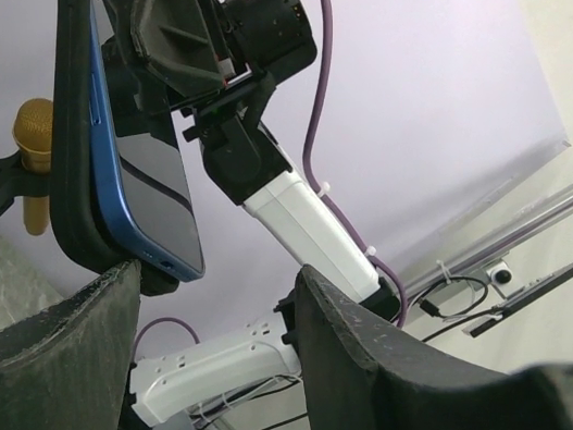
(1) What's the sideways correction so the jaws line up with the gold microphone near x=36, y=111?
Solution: 173 millimeters left
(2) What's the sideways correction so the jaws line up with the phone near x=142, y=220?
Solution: 21 millimeters left
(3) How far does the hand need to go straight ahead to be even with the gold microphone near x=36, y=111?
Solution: 250 millimeters
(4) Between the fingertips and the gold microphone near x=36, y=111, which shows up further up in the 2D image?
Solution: the gold microphone near x=36, y=111
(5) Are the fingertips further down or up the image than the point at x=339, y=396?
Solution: up
